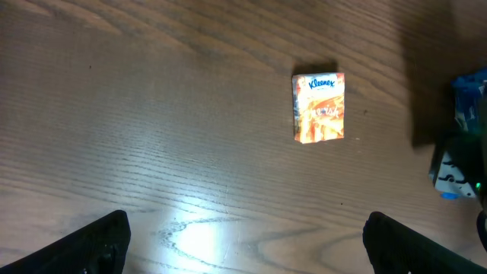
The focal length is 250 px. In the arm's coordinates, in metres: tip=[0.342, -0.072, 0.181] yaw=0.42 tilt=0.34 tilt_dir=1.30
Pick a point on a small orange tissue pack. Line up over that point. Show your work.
Small orange tissue pack: at (318, 88)
Spot straight below the gripper: (207, 134)
Gap right in the image ≈ 0.114 m
Gap up in the image ≈ 0.052 m
Image right, in the arm's axes = (cos(yaw), sin(yaw)) = (cos(0.42), sin(0.42)) = (0.913, 0.408)
Image up, in the arm's axes = (-sin(yaw), cos(yaw)) = (-0.408, 0.913)
Move = gap right × image right + gap up × image up = 0.114 × (0.913, 0.408) + 0.052 × (-0.408, 0.913) = (0.083, 0.094) m
Target = tip + move = (0.342, -0.072) + (0.083, 0.094) = (0.425, 0.022) m
Distance to move = √(0.083² + 0.094²) = 0.125 m
Lined up already (within 0.02 m)? 0.125 ≥ 0.02, so no
